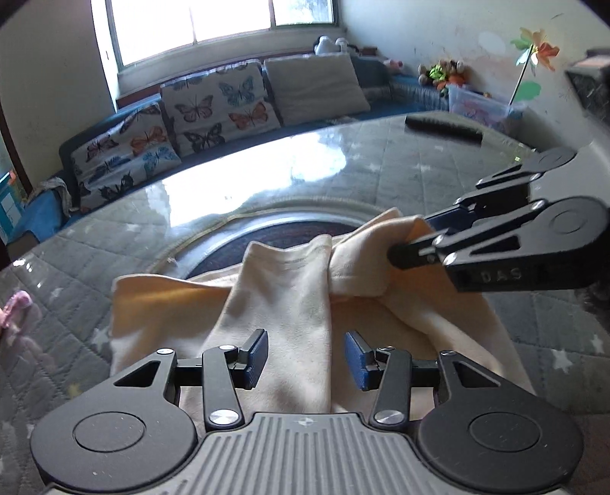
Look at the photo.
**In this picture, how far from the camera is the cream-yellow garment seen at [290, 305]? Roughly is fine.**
20 centimetres

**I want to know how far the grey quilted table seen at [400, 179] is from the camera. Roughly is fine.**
34 centimetres

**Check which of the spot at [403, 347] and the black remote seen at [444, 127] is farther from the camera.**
the black remote seen at [444, 127]

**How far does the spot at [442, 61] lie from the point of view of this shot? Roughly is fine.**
133 centimetres

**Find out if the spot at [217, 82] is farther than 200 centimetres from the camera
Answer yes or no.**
no

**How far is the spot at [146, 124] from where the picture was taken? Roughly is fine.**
123 centimetres

